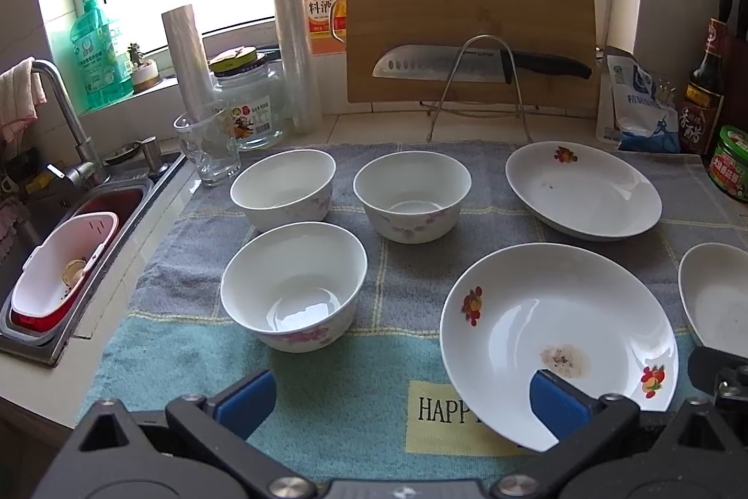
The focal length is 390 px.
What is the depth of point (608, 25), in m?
0.537
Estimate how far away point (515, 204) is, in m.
0.408
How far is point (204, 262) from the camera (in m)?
0.370
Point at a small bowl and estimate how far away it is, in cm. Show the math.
Position in the image: (412, 194)
Opposite edges: (357, 197), (464, 197)
Size in pixels = 464 - 357 = 107 px
Actual size ≈ 10.1 cm
Distance from the camera = focal length * actual size / size in pixels = 390 * 10.1 / 107 = 36.8 cm
